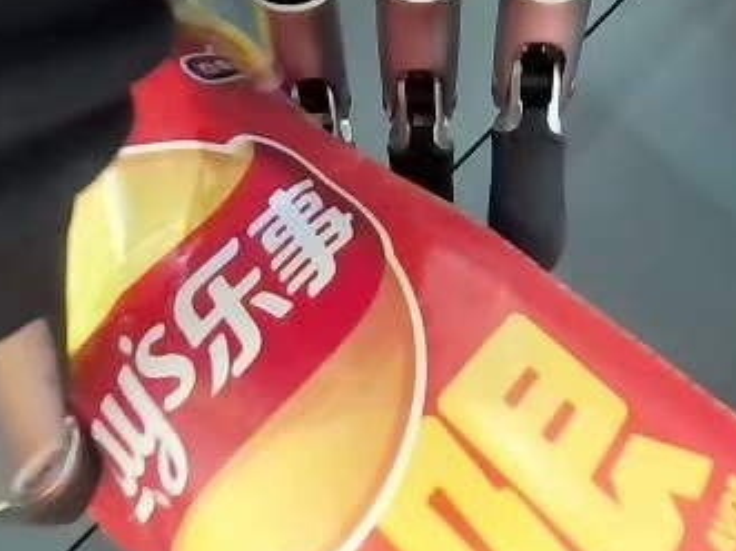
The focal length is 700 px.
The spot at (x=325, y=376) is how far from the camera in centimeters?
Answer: approximately 8.6 cm
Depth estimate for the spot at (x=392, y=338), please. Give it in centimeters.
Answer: approximately 8.6 cm
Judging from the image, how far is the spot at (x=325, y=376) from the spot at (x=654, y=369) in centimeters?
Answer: approximately 4.1 cm
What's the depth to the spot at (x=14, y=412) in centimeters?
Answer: approximately 7.8 cm
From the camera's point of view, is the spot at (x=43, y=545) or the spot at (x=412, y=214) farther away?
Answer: the spot at (x=43, y=545)
